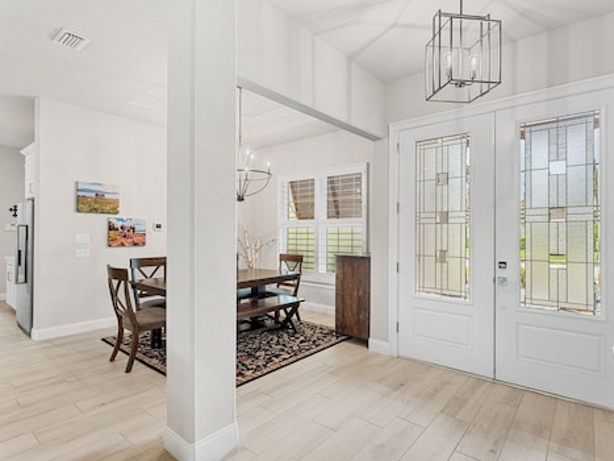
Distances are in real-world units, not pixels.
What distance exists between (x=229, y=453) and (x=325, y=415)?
74cm

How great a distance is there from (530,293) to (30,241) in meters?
5.46

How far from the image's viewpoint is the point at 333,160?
5662 millimetres

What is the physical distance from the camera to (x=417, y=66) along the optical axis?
11.5ft

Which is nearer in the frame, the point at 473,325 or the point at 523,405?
the point at 523,405

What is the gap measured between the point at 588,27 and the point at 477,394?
301 cm

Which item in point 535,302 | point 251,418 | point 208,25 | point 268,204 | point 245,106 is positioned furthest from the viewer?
point 268,204

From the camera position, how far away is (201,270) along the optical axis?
1942 mm

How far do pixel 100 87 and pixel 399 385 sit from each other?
4.41 m

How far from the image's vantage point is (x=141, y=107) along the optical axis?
181 inches

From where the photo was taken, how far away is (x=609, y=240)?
8.58 ft

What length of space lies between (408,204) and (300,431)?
2.34 m

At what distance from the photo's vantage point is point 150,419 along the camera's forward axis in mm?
2423

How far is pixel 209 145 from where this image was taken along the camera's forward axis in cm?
199

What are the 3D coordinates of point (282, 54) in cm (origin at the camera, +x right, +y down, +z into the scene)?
(-19, -133, 268)

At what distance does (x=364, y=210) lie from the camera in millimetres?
5309

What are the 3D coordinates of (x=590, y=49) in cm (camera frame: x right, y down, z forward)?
(219, -140, 274)

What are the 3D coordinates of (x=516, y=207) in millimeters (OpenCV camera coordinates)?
(1764, -195, 2977)

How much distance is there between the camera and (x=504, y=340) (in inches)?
120

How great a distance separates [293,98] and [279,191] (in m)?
3.67

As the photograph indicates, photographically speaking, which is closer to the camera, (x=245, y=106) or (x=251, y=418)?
(x=251, y=418)

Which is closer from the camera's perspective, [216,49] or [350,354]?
[216,49]

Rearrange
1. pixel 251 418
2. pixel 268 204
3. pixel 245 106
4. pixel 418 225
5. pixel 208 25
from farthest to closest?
1. pixel 268 204
2. pixel 245 106
3. pixel 418 225
4. pixel 251 418
5. pixel 208 25
